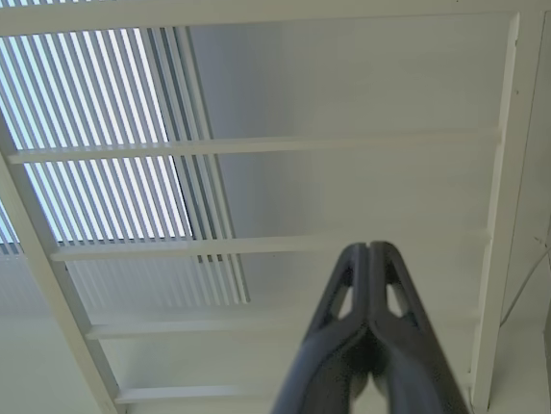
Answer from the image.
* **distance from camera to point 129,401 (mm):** 1108
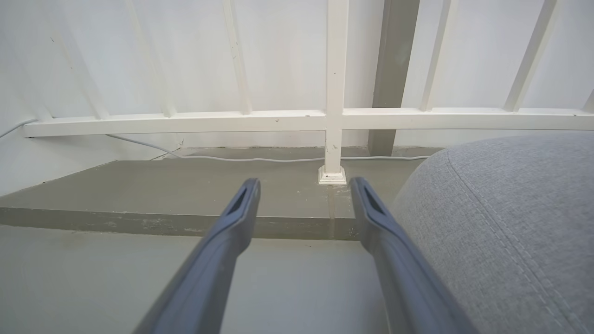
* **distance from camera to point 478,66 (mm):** 638
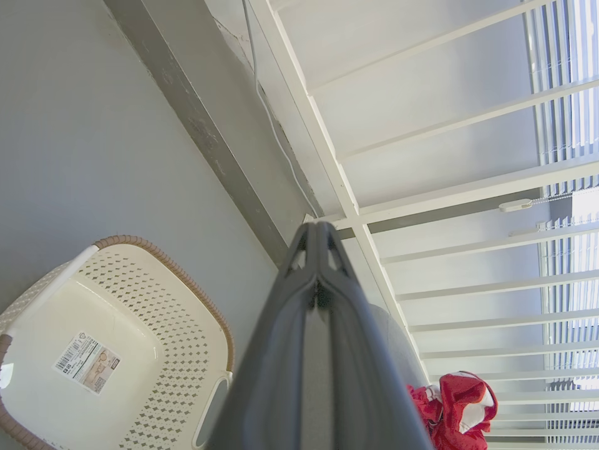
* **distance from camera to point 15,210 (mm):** 387
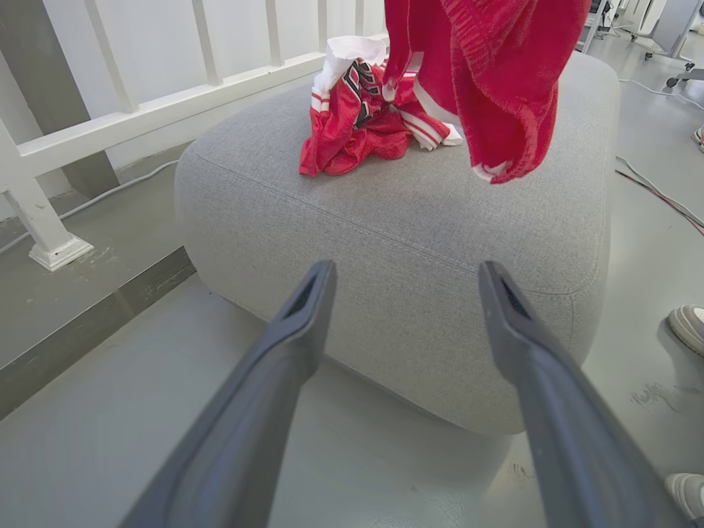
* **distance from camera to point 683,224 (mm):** 914
